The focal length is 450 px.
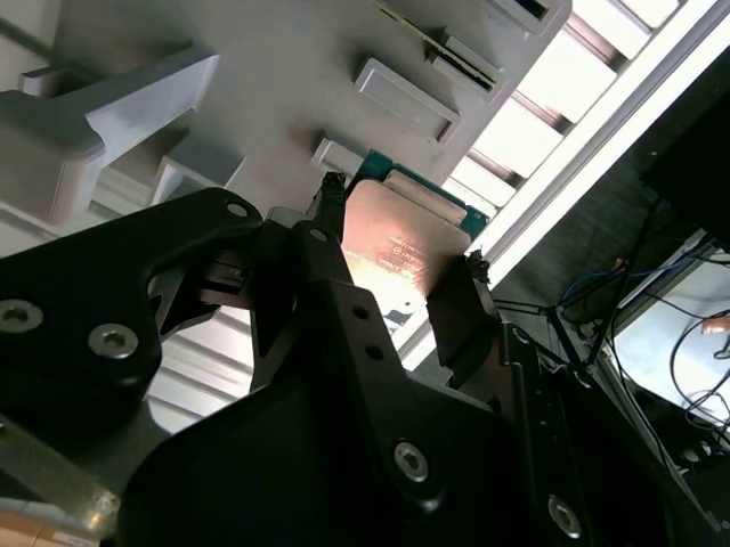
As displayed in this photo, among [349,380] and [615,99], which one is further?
[615,99]

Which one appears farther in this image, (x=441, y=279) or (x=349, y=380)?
(x=441, y=279)

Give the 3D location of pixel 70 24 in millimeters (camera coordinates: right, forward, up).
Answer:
(-150, 230, 127)

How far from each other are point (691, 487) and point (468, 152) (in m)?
1.947

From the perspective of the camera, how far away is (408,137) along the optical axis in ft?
0.833

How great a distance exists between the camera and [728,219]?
880 millimetres

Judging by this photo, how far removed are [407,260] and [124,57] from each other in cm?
19.8

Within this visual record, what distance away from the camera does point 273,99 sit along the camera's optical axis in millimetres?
246

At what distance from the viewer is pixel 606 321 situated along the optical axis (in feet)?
3.494

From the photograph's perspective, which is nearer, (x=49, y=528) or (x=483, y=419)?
(x=483, y=419)

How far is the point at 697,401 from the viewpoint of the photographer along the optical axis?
1388 millimetres

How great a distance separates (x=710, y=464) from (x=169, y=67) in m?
2.049

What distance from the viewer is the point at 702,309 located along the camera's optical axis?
1189mm

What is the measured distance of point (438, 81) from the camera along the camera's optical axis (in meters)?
0.236

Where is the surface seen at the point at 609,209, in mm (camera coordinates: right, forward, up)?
(659, 1202, 167)

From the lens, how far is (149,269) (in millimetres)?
79

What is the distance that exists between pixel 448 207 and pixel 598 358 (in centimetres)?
109.3

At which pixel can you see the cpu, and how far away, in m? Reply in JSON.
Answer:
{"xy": [402, 244], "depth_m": 0.146}
